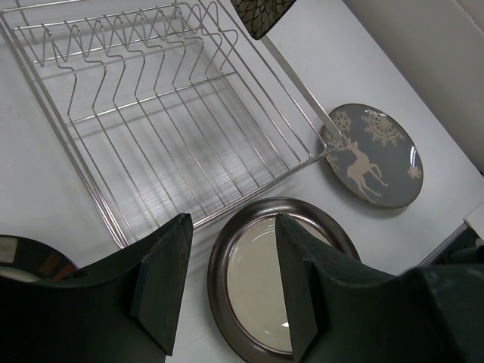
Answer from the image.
Question: Which one is closer to the fingertips here, the metal plate @ 249,349 or the white deer?
1. the metal plate
2. the white deer
Answer: 1. the metal plate

Question: Work out how far the gripper fingertips are from the rack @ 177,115.
1. 0.345 meters
2. 0.207 meters
3. 0.577 meters
Answer: 1. 0.345 meters

